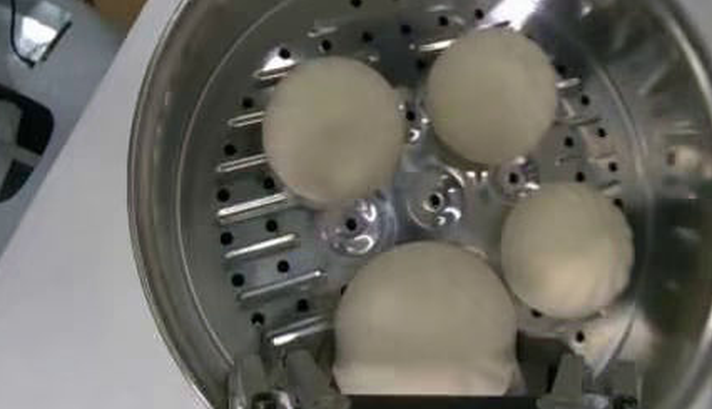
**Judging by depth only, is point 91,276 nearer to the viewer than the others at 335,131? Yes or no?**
No

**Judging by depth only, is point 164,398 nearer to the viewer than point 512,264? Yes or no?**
No

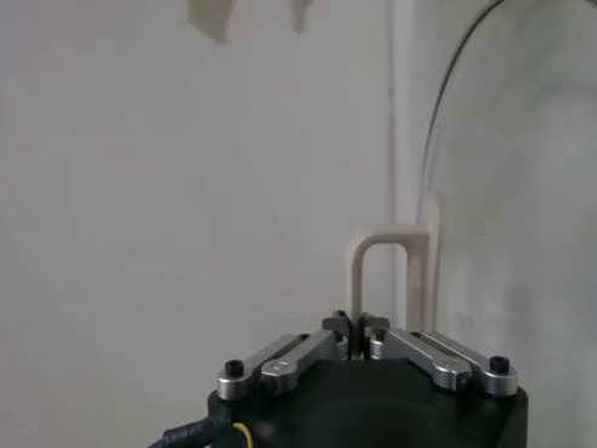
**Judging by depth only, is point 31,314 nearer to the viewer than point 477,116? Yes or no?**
No

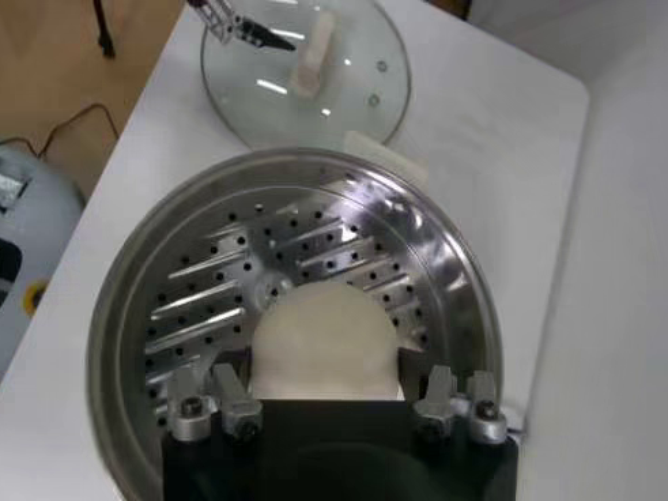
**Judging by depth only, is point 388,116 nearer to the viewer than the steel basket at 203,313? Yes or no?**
No

